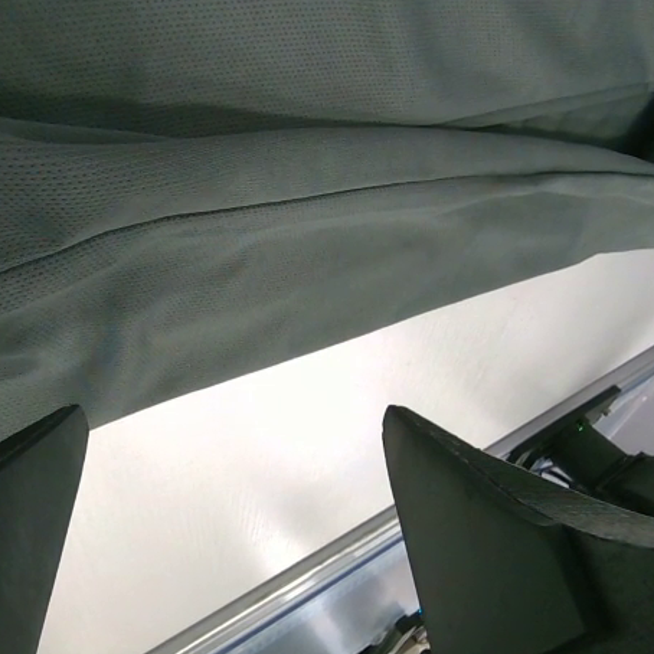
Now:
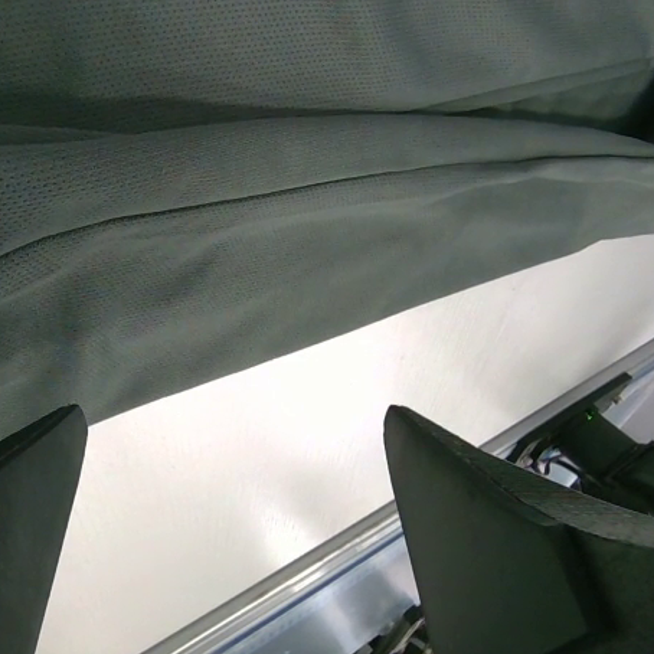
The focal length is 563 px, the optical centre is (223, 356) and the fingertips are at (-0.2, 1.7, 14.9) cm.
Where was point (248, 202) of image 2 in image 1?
[286, 205]
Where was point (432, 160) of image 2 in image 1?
[451, 172]
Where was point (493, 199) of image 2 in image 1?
[502, 211]
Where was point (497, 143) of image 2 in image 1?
[510, 157]
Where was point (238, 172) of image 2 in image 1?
[282, 176]
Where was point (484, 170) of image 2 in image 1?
[498, 183]
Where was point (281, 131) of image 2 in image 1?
[322, 140]
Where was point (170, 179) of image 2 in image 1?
[224, 180]
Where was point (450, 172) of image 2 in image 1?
[466, 183]
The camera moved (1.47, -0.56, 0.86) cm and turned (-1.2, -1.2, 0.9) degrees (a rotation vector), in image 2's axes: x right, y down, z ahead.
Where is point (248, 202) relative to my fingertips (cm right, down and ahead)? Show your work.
Match in image 1: (286, 205)
Lens distortion: small
Without the rotation = (286, 205) rotated by (1.2, 1.2, -0.9) degrees = (296, 191)
Disparity in x = 296 - 248 = 48 px
Pixels from centre = 296 - 223 = 73 px
Depth = (focal length * move right - pixels from centre * move ahead) / disparity = (563 * 1.47 - 73 * 0.86) / 48 = (827.61 - 62.78) / 48 = 764.83 / 48 = 15.9 cm
Right of the camera = (x - centre x) * depth / focal length = (248 - 223) * 15.9 / 563 = 0.7 cm
Down from the camera = (y - centre y) * depth / focal length = (202 - 356) * 15.9 / 563 = -4.3 cm
Offset = (right, down, depth) - fingertips = (0.7, -4.3, 15.9) - (-0.2, 1.7, 14.9) = (0.9, -6.0, 1.0) cm
Is that point where the fingertips would close? no
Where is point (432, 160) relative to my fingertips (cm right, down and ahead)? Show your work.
Match in image 1: (451, 172)
Lens distortion: small
Without the rotation = (451, 172) rotated by (1.2, 1.2, -0.9) degrees = (463, 153)
Disparity in x = 463 - 432 = 31 px
Pixels from centre = 463 - 223 = 240 px
Depth = (focal length * move right - pixels from centre * move ahead) / disparity = (563 * 1.47 - 240 * 0.86) / 31 = (827.61 - 206.4) / 31 = 621.21 / 31 = 20.0 cm
Right of the camera ~ 7.6 cm
Down from the camera ~ -7.1 cm
Offset = (right, down, depth) - fingertips = (7.6, -7.1, 20.0) - (-0.2, 1.7, 14.9) = (7.8, -8.8, 5.1) cm
Is that point where the fingertips would close? no
